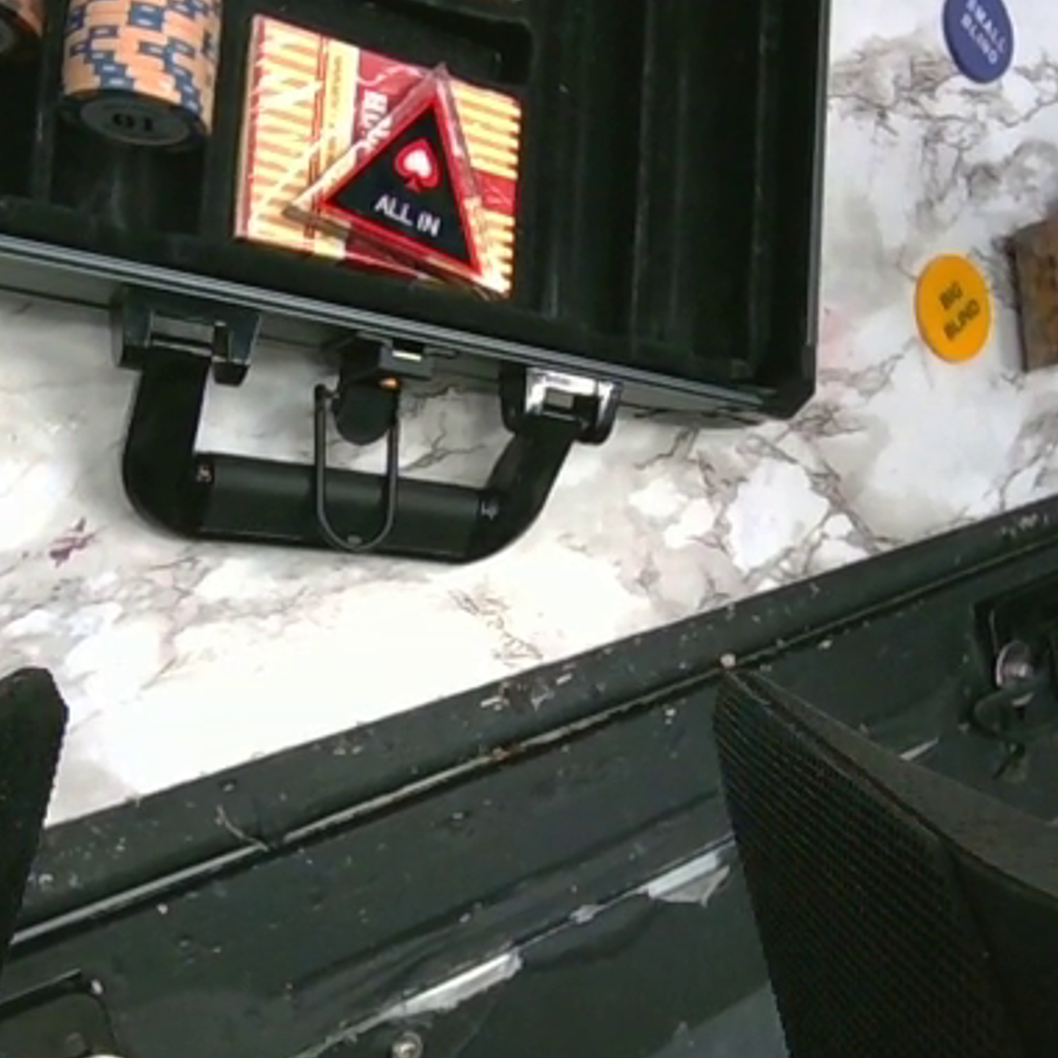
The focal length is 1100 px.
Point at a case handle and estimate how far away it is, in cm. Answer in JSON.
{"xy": [232, 499], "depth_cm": 31.1}
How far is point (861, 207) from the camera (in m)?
0.471
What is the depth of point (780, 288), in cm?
38.9
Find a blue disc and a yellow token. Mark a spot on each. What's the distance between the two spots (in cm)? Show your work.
Blue disc: pixel (978, 29), depth: about 50.9 cm
Yellow token: pixel (956, 307), depth: about 49.6 cm
Gap across the image: about 13.6 cm
Depth gap = 50.9 - 49.6 = 1.3 cm
Straight-line distance = sqrt(gap across the image^2 + depth gap^2) = sqrt(13.6^2 + 1.3^2) = 13.7 cm
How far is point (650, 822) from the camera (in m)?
0.409
